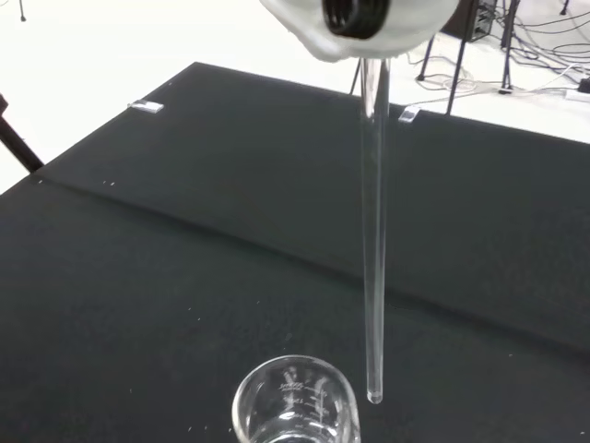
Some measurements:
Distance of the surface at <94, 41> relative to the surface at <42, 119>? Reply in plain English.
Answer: Going straight from the surface at <42, 119> to the surface at <94, 41> covers 2.4 feet.
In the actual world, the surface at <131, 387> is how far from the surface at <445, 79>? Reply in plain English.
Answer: The vector from the surface at <131, 387> to the surface at <445, 79> has a length of 7.9 feet.
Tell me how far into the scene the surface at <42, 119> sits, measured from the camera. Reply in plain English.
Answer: From the viewpoint of this photo, the surface at <42, 119> is 7.1 feet away.
